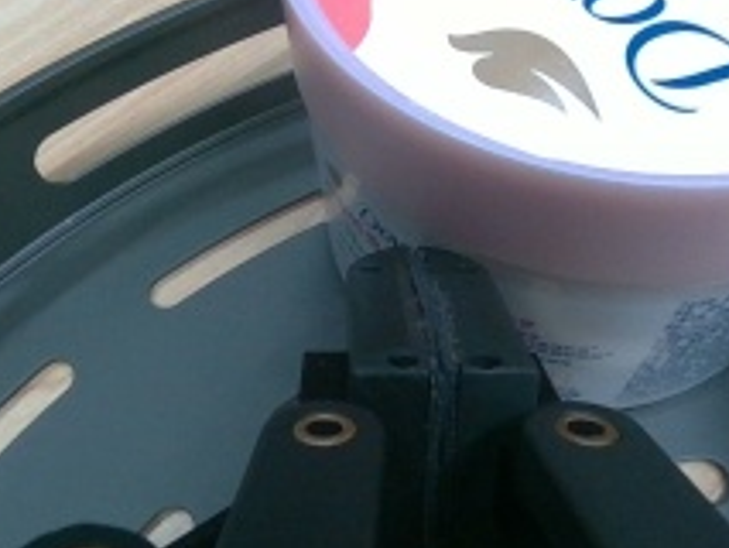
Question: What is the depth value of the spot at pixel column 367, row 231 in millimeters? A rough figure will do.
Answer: The depth is 107 millimetres.

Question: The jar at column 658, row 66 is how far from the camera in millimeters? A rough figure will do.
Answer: Looks like 86 millimetres.

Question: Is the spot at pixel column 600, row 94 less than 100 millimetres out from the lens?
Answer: Yes.

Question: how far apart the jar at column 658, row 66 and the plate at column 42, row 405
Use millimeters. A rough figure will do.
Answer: I'd say 123 millimetres.

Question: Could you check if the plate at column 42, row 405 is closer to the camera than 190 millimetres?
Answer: Yes.

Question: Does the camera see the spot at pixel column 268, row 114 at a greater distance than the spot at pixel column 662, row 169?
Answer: Yes.

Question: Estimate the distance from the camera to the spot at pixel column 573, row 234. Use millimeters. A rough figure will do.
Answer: It's 87 millimetres away.

